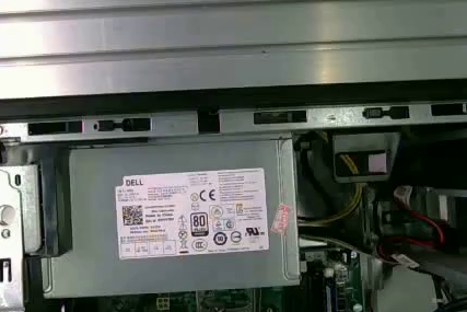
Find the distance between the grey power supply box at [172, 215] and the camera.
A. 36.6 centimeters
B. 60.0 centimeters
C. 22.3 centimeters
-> C.
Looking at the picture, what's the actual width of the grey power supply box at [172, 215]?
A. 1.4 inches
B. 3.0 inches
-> B.
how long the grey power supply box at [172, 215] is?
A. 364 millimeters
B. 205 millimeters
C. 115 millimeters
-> C.
